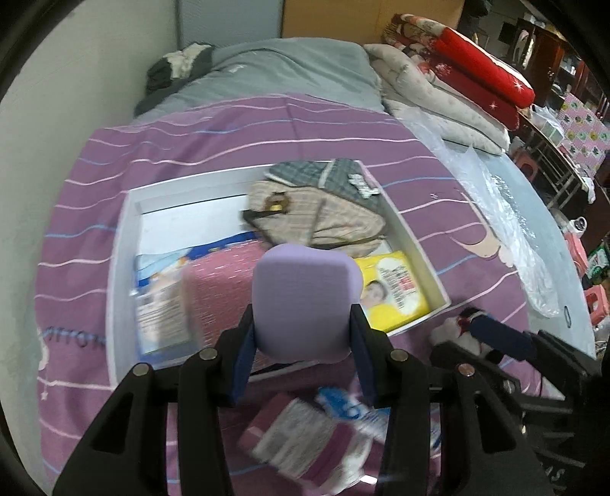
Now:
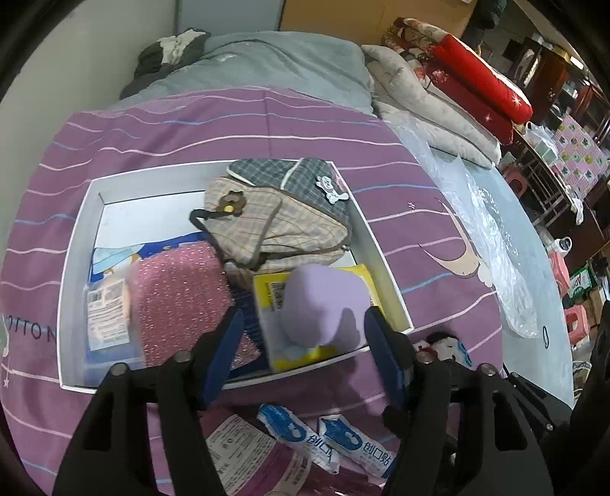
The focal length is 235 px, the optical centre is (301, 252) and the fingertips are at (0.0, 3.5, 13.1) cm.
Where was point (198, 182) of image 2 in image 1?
[236, 187]
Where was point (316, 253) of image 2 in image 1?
[358, 243]
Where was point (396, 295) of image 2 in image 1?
[432, 277]
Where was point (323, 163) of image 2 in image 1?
[353, 162]
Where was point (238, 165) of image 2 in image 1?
[277, 168]
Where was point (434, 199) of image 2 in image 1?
[453, 189]
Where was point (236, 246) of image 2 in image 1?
[291, 239]
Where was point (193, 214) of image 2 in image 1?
[243, 214]
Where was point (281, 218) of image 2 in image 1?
[326, 213]
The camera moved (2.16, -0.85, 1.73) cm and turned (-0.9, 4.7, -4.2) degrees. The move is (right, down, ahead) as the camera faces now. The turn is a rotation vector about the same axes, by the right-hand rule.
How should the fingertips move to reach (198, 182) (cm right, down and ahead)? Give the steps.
Same point in image 1: (236, 187)
Lens distortion: too large to triangulate
Depth ≈ 20.9 cm
Right of the camera ≈ -10.2 cm
Down from the camera ≈ -6.9 cm
Offset = (right, down, depth) - fingertips = (-10.2, -6.9, 20.9) - (0.0, 3.5, 13.1) = (-10.2, -10.4, 7.8) cm
Would the fingertips close on that exact spot? no
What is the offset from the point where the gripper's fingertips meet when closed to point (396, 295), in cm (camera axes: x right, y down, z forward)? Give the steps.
Same point in image 1: (432, 277)
Lens distortion: large, but it mostly cancels out here
Without the rotation = (432, 277) rotated by (0.9, -4.7, 4.2) degrees = (406, 281)
Parallax in y = 281 - 295 = -14 px
Pixels from centre = 281 - 252 = 29 px
Depth = (focal length × move down - pixels from centre × move ahead) / parallax = (235 × (-0.85) - 29 × 1.73) / (-14) = (-199.75 - 50.17) / (-14) = -249.92 / (-14) = 17.9 cm
Right of the camera ≈ 7.8 cm
Down from the camera ≈ 3.6 cm
Offset = (right, down, depth) - fingertips = (7.8, 3.6, 17.9) - (0.0, 3.5, 13.1) = (7.8, 0.1, 4.8) cm
Would the fingertips close on that exact spot? no
